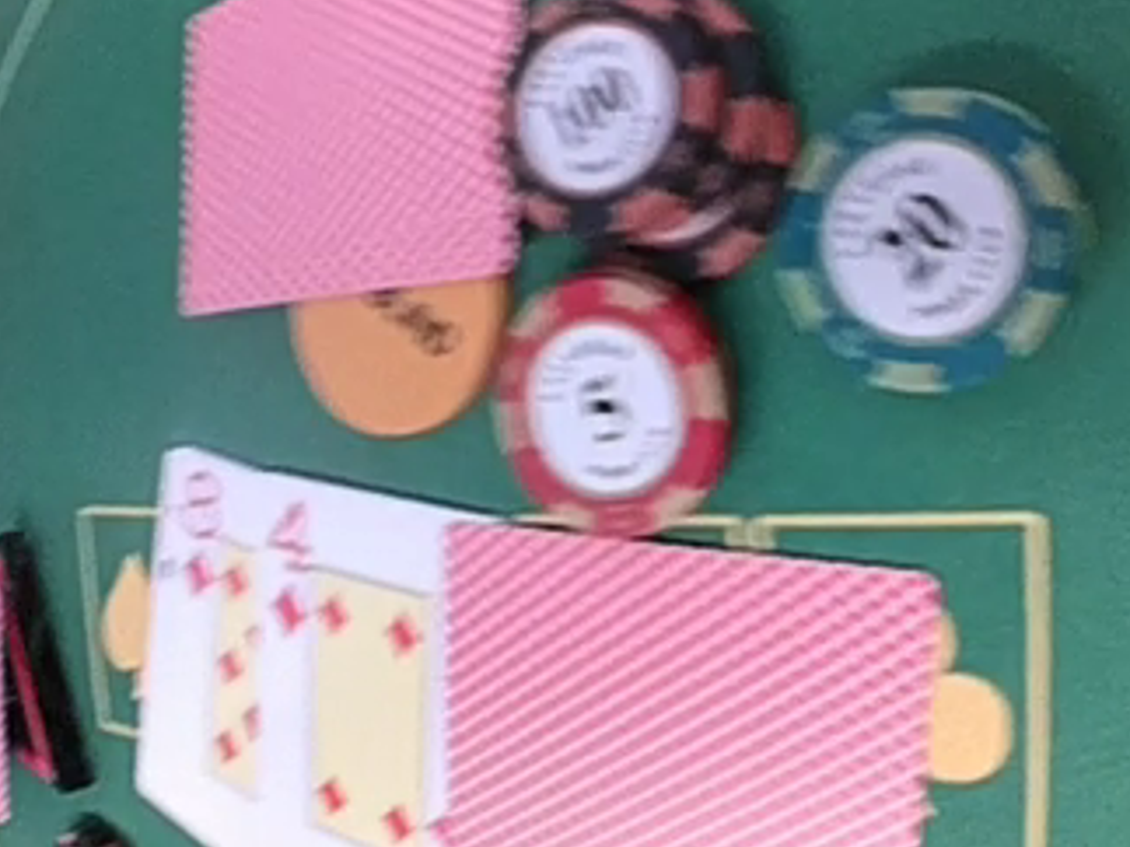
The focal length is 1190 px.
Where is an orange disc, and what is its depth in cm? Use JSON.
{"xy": [400, 365], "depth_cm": 20.7}
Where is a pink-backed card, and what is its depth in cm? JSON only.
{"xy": [687, 726], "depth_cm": 18.2}
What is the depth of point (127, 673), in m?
0.265
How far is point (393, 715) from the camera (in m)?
0.216
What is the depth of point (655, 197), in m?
0.171
